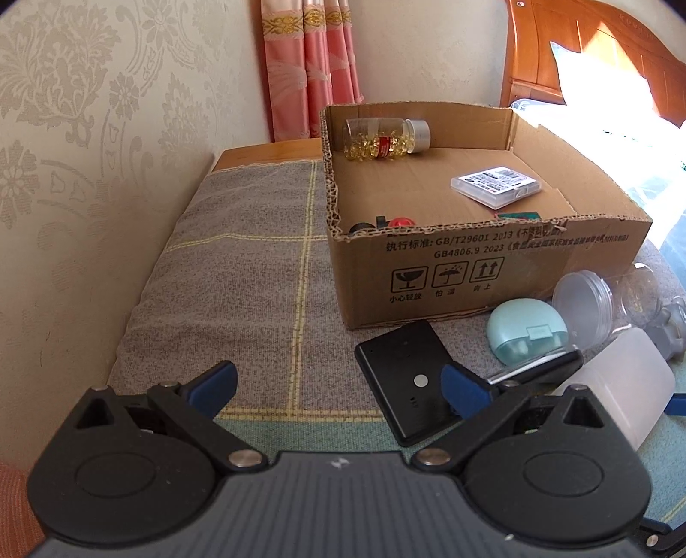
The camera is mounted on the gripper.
What's nearer the camera in this picture, pixel (298,39) or pixel (123,260)?
pixel (123,260)

Report the point-to-point distance between pixel (298,39) and pixel (387,57). Measure in meters. Just the number.
0.662

is pixel (387,57) nearer to camera compared to pixel (94,416)
No.

I'd like to know the distance between pixel (325,264) and pixel (94,416). Measure in meters. Just the number.
0.194

